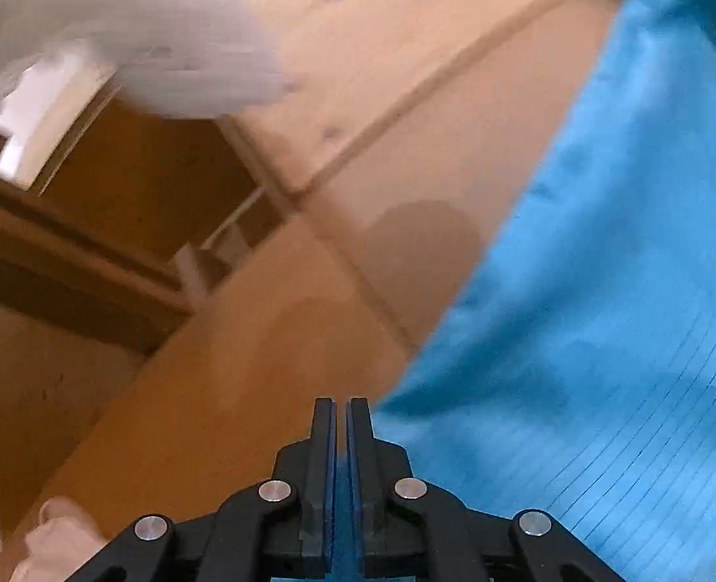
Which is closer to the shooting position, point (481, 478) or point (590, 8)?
point (481, 478)

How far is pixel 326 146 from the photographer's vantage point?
0.688 ft

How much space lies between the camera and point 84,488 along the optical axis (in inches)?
8.16

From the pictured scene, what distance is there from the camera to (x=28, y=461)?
453mm

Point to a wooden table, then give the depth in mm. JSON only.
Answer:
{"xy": [411, 27], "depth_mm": 219}

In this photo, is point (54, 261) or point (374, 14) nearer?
point (374, 14)

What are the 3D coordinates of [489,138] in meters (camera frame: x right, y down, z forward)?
(0.060, -0.070, 0.167)

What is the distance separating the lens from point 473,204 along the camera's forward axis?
0.16 metres

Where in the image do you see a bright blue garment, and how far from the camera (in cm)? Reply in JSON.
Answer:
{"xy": [671, 320], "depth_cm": 11.0}

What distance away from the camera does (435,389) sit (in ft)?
0.46

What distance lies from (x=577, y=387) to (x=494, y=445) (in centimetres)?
3.5

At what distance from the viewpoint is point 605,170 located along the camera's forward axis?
13.7 centimetres

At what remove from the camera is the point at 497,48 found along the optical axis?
18.3cm

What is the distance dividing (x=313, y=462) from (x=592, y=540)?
0.317ft

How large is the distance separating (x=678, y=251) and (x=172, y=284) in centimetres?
60.8

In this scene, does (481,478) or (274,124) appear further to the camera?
(274,124)

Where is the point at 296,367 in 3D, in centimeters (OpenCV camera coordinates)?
(-2.6, 3.3, 16.9)

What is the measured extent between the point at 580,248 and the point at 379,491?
4.45 inches

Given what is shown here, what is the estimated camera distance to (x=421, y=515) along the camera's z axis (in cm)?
6.7
